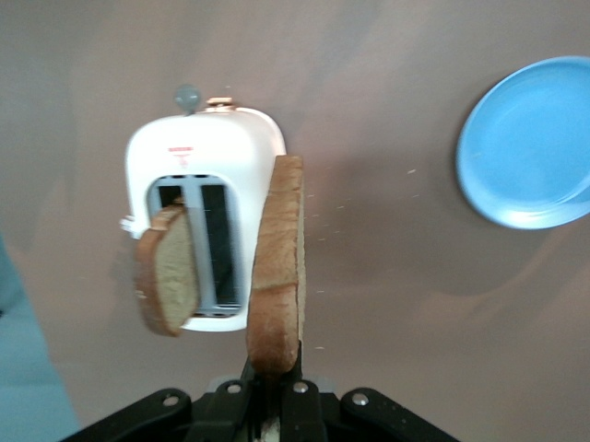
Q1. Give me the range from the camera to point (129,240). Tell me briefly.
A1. Roughly 53.6cm from the viewpoint.

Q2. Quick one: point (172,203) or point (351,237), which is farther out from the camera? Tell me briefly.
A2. My answer is point (351,237).

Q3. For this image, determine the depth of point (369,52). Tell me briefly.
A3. Its depth is about 42.3cm.

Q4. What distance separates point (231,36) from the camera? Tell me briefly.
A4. Roughly 43.0cm from the viewpoint.

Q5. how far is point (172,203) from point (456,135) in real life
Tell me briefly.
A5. 34.8cm

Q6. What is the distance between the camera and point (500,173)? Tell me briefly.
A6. Depth: 45.1cm.

